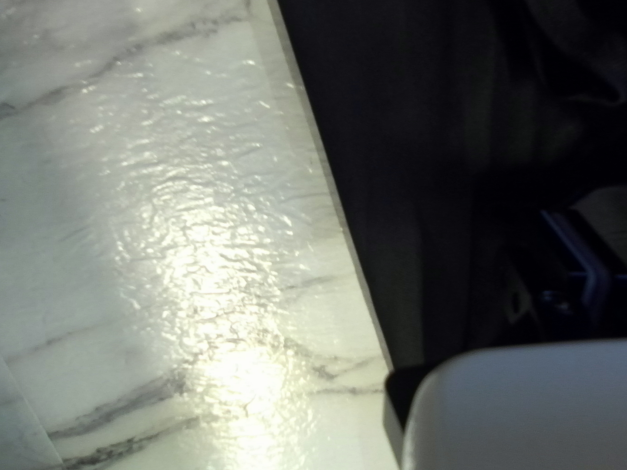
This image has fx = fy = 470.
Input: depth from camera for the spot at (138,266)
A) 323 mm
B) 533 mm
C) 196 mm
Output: C)
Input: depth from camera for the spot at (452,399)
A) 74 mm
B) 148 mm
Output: A)
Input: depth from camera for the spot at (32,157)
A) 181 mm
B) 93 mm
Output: A)
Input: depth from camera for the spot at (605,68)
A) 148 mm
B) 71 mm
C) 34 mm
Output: A)
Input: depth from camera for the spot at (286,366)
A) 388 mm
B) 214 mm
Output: B)
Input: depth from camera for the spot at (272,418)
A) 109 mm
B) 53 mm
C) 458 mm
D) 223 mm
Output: D)
